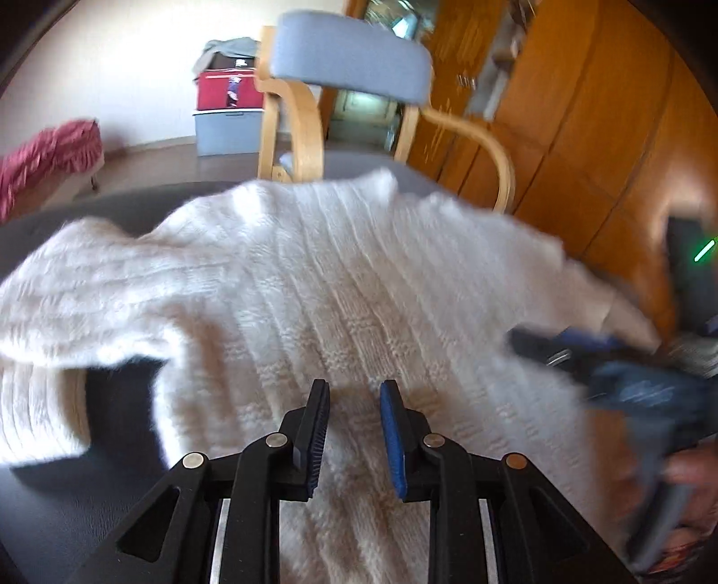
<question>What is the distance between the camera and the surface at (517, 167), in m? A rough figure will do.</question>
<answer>0.90 meters</answer>
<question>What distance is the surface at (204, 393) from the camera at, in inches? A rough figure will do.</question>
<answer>4 inches</answer>
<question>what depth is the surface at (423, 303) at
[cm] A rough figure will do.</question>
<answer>18 centimeters</answer>
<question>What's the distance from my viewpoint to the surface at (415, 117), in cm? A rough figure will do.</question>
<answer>64 centimeters</answer>
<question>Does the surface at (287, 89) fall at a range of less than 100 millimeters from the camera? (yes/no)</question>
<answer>No</answer>
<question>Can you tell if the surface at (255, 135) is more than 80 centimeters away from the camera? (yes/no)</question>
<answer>Yes</answer>
